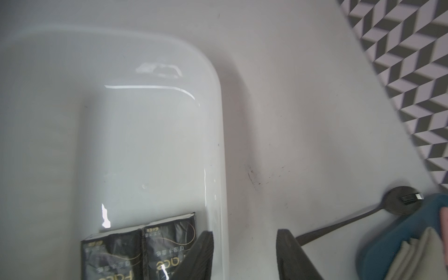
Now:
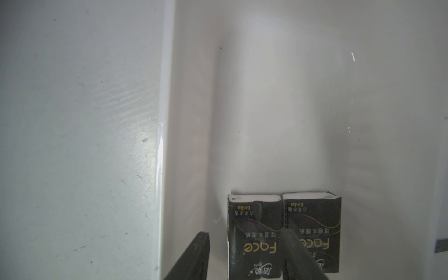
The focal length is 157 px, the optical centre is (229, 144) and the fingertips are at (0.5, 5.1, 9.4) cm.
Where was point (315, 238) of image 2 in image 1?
[172, 257]
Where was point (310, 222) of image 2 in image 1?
[166, 243]
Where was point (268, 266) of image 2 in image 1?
out of view
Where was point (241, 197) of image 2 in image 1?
[101, 234]
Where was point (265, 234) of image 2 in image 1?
[118, 265]
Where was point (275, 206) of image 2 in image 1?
[130, 235]
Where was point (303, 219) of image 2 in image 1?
[160, 241]
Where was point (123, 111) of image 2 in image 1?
out of view
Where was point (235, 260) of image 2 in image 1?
out of view
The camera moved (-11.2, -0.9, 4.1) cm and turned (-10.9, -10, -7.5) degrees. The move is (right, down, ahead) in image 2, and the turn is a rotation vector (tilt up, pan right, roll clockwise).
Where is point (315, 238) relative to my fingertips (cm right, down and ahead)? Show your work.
In image 1: (172, 257)
Lens distortion: small
Corrected for the turn = (172, 257) rotated by (10.9, 10, 7.5) degrees = (195, 207)
Parallax in x = 195 - 315 = -120 px
Pixels from centre = 195 - 229 = -34 px
Depth = (focal length · move right - pixels from centre · move ahead) / parallax = (157 · (-11.2) - (-34) · 4.1) / (-120) = (-1758.4 - (-139.4)) / (-120) = -1619 / (-120) = 13.5 cm
Right of the camera ≈ 7.4 cm
Down from the camera ≈ 7.6 cm
Offset = (right, down, depth) - fingertips = (7.4, 7.6, 13.5) - (0.5, 5.1, 9.4) = (6.9, 2.5, 4.1) cm
If I closed now, would that point be between the fingertips? no
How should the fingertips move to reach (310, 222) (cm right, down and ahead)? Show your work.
In image 1: (166, 243)
Lens distortion: small
Corrected for the turn = (166, 243) rotated by (10.9, 10, 7.5) degrees = (191, 195)
Parallax in x = 191 - 310 = -119 px
Pixels from centre = 191 - 229 = -38 px
Depth = (focal length · move right - pixels from centre · move ahead) / parallax = (157 · (-11.2) - (-38) · 4.1) / (-119) = (-1758.4 - (-155.8)) / (-119) = -1602.6 / (-119) = 13.5 cm
Right of the camera ≈ 6.9 cm
Down from the camera ≈ 6.2 cm
Offset = (right, down, depth) - fingertips = (6.9, 6.2, 13.5) - (0.5, 5.1, 9.4) = (6.4, 1.1, 4.1) cm
If I closed now, would that point be between the fingertips? no
